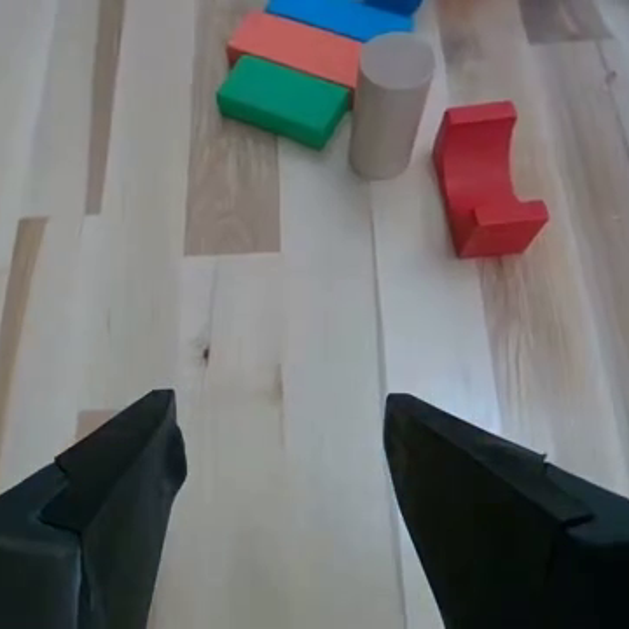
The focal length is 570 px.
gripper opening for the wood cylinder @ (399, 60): 0.027 metres
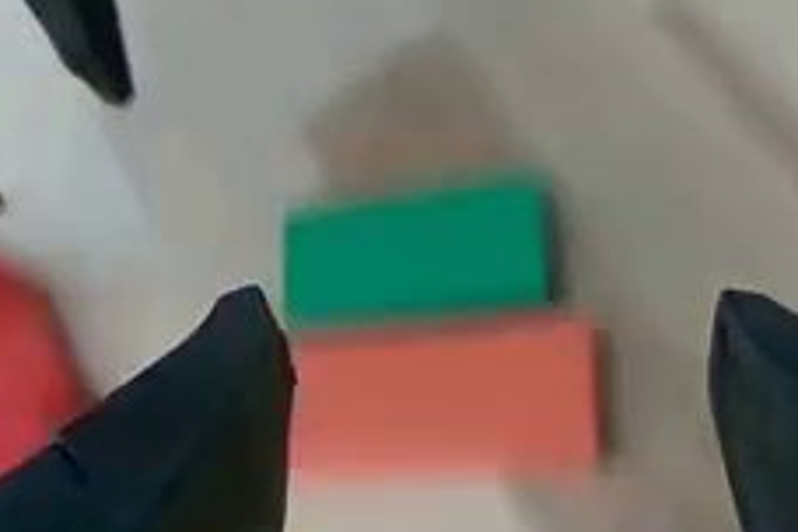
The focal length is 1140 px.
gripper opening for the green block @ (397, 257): 0.028 metres
